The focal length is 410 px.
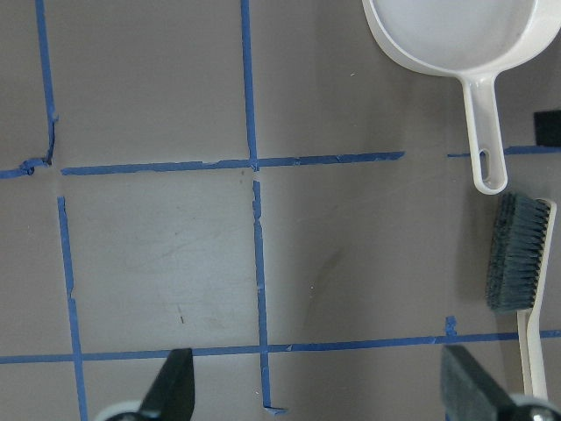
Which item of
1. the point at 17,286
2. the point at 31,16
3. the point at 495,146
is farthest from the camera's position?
the point at 17,286

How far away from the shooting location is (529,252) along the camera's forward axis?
0.502 metres

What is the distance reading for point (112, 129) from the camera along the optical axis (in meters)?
0.490

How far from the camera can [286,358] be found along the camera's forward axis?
52.6 cm

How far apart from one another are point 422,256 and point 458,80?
0.718 ft

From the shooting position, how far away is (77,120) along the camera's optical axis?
489mm

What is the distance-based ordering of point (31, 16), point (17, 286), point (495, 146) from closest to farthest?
1. point (495, 146)
2. point (31, 16)
3. point (17, 286)

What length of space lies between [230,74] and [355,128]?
0.534 feet

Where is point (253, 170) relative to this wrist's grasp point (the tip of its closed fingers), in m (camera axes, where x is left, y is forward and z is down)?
(0.048, 0.337, -0.108)

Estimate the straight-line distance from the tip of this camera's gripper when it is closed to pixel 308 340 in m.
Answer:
0.380

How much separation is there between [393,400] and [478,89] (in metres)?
0.398

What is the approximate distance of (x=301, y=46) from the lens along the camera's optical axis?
482 millimetres

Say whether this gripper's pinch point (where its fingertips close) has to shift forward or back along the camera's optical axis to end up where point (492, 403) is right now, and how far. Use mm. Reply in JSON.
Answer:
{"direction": "back", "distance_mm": 50}

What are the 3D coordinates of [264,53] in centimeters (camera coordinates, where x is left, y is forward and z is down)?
(2.2, 48.2, -18.9)

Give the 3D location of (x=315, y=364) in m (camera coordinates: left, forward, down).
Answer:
(-0.042, 0.528, 0.198)

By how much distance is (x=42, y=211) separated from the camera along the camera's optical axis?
0.501 meters

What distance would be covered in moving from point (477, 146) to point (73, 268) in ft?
1.634

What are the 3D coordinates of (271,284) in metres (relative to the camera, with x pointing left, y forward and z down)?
(0.015, 0.515, 0.092)

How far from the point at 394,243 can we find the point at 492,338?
0.603 ft

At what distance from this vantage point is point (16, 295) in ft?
1.683

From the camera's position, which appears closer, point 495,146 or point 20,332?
point 495,146

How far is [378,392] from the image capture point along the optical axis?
1.748 feet

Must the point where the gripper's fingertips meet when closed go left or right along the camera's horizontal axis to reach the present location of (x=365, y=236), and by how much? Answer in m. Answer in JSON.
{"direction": "right", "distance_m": 0.090}

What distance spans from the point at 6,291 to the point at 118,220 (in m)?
0.172

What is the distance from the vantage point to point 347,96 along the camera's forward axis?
489 mm

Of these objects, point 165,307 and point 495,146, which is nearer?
point 495,146

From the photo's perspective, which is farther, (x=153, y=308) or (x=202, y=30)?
(x=153, y=308)
